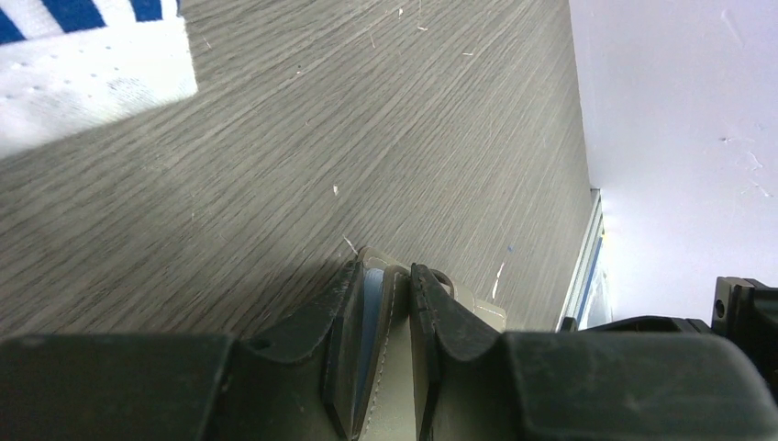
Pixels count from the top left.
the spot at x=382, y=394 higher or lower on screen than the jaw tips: lower
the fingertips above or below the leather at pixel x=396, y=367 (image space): above
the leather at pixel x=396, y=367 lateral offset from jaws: 0.2 inches to the right
